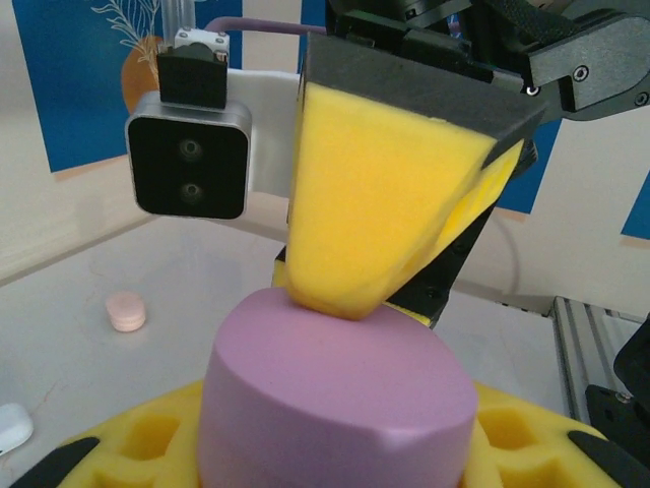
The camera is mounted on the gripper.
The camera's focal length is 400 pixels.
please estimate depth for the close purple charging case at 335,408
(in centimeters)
4.5 centimeters
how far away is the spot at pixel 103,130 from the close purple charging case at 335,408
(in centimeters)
72.9 centimeters
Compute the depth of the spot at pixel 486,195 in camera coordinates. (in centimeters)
8.5 centimeters
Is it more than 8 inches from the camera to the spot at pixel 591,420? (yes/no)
yes
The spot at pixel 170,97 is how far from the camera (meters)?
0.136 meters
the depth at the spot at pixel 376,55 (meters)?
0.090 meters
